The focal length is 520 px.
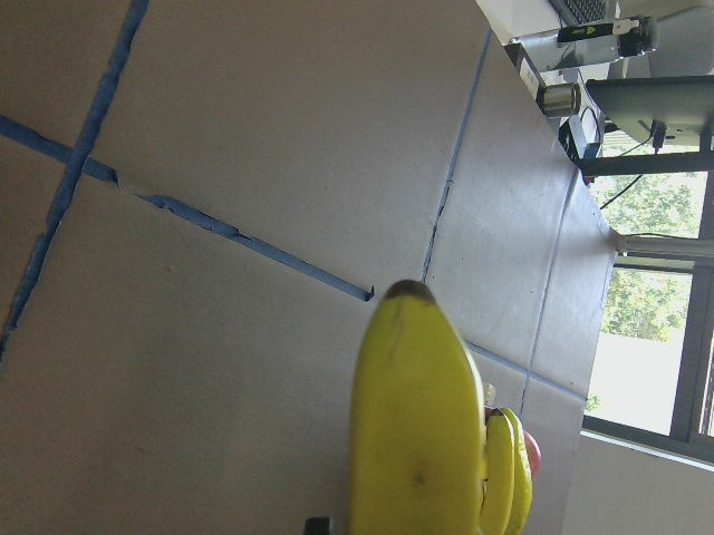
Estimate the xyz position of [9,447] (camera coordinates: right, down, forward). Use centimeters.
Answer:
(-19.8, 10.1, 29.3)

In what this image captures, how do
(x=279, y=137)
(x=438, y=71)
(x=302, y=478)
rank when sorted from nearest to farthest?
(x=279, y=137) < (x=302, y=478) < (x=438, y=71)

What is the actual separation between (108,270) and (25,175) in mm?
72

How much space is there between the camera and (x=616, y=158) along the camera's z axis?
3.622 feet

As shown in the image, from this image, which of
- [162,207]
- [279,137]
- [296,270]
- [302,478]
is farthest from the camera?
[302,478]

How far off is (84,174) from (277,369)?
0.718 feet

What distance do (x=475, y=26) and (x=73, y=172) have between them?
1.739 feet

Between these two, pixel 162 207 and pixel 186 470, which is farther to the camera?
pixel 186 470

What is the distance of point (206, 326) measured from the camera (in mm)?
387

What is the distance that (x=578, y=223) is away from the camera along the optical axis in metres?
1.04

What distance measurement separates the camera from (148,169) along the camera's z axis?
34.2 cm

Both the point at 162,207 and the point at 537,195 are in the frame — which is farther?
the point at 537,195

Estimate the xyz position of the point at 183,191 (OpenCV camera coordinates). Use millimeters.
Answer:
(-121, -55, 362)

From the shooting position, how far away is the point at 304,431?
1.574ft

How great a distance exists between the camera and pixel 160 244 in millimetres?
352

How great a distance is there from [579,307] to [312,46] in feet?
2.86

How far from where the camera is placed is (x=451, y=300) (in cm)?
67.0

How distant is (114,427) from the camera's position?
33.9cm

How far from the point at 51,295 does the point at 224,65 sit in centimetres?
19.9

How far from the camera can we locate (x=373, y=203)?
527 mm

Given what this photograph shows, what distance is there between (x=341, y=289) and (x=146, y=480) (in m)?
0.23

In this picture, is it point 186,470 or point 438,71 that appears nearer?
point 186,470

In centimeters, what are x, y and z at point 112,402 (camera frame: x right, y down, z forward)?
(-16.0, 8.6, 33.7)
